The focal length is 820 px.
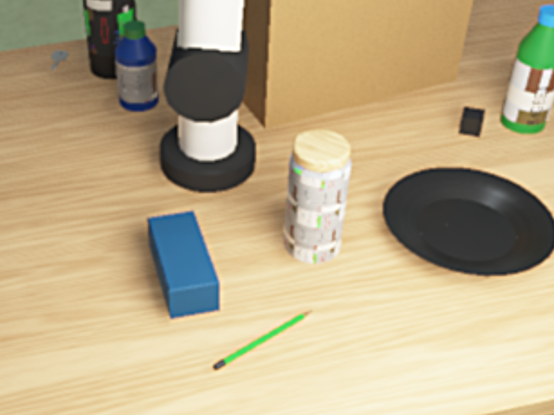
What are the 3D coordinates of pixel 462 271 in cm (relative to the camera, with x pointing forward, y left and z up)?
(89.7, -18.7, -6.5)

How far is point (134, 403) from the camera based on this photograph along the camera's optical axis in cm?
76.5

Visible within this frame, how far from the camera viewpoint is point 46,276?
0.879 m

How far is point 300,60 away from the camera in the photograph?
1068mm

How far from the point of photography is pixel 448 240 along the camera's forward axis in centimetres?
95.7

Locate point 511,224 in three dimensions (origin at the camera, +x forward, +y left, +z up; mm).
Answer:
(984, -258, -18)

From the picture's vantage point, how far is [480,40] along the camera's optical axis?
1.317 meters

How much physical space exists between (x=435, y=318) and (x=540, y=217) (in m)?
0.196

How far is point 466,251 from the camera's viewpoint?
94.5 cm

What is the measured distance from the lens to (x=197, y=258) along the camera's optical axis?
0.854 m

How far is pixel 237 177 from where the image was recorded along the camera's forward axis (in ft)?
3.284

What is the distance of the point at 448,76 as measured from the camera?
3.976ft

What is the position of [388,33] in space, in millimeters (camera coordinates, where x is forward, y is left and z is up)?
(1110, -143, 230)
